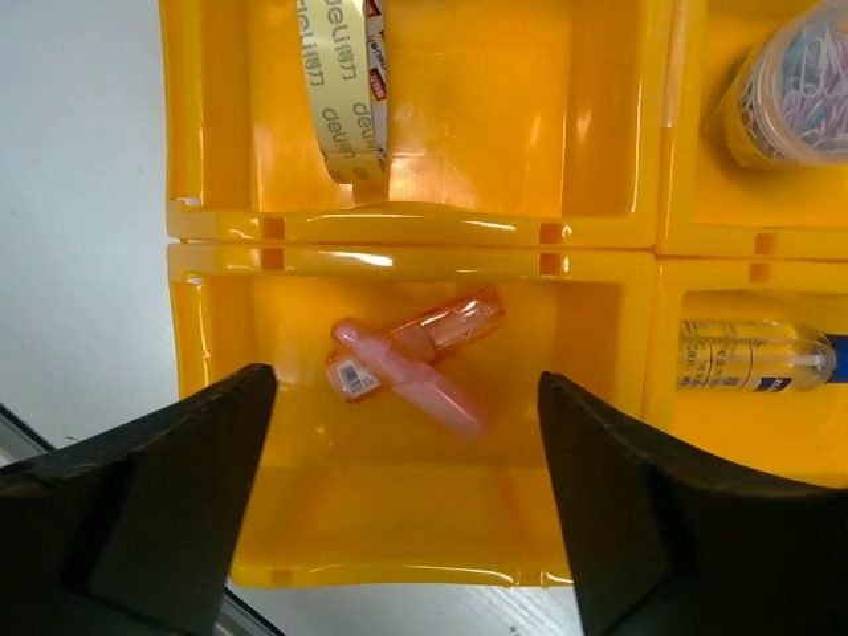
Q1. the depth at the pink pen at column 411, row 376 (mm)?
A1. 228 millimetres

Q2. Please tell me how long the pink pen at column 411, row 376 is. [mm]
A2. 82 millimetres

Q3. What gripper opening do I need for the pink pen at column 411, row 376 (mm)?
A3. 18 millimetres

